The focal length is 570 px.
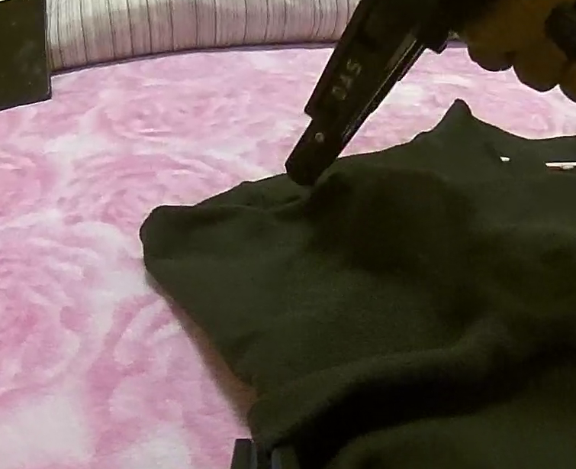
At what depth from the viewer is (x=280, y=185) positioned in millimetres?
314

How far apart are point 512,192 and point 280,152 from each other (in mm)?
153

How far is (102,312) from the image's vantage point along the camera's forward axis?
0.246 m

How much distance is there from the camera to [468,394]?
19.3 centimetres

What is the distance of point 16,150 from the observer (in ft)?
1.303

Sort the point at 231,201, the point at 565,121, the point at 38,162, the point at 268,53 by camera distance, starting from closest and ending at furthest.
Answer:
the point at 231,201 → the point at 38,162 → the point at 565,121 → the point at 268,53

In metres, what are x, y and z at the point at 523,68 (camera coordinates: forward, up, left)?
(0.212, 0.070, -0.095)

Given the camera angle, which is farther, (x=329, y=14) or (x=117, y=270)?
(x=329, y=14)

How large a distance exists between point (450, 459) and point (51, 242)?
23.3 centimetres

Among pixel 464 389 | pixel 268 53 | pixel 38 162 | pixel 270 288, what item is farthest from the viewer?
pixel 268 53

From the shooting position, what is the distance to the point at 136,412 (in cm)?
19.8

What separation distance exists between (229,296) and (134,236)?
0.087 m

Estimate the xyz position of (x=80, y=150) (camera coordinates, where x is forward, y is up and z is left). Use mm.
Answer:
(391, 64, 149)

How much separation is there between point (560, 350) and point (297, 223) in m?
0.138

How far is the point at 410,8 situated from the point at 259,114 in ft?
0.828

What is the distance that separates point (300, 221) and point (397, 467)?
0.140 m

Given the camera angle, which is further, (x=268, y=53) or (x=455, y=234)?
(x=268, y=53)

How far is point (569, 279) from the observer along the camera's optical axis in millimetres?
241

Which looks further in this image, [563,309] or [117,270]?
[117,270]

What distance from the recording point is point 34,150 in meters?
0.397

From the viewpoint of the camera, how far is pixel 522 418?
0.186 meters

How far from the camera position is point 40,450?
18.0 cm

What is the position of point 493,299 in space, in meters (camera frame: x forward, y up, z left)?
(0.224, -0.025, -0.085)
